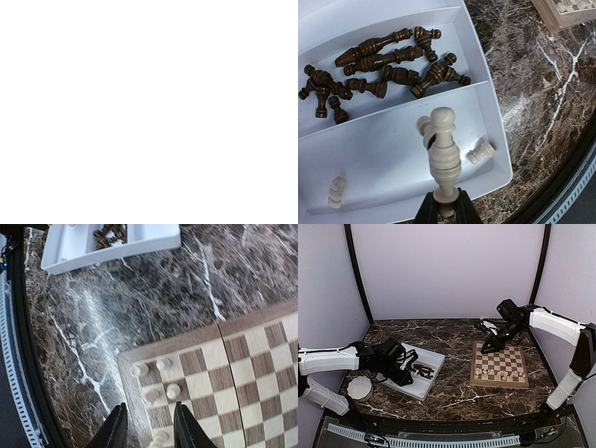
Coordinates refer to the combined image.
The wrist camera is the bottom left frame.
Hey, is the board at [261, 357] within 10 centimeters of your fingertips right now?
no

